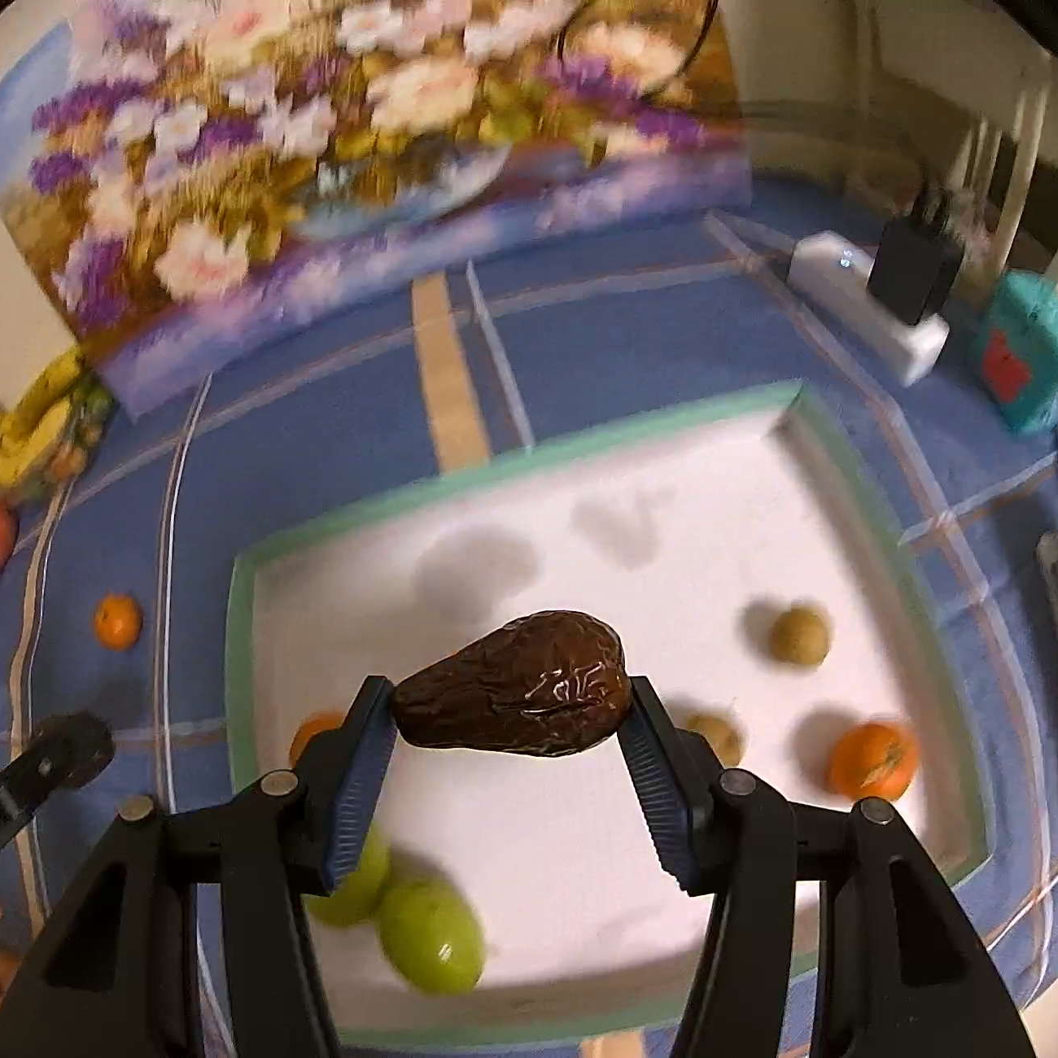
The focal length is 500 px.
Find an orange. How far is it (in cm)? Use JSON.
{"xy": [118, 622], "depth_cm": 24.0}
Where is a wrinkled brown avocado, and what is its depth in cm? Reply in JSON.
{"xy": [543, 684], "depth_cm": 9.6}
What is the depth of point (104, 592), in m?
0.280
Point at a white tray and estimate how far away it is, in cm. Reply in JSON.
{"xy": [683, 523], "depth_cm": 21.0}
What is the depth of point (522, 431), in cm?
24.5
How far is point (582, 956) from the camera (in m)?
0.144
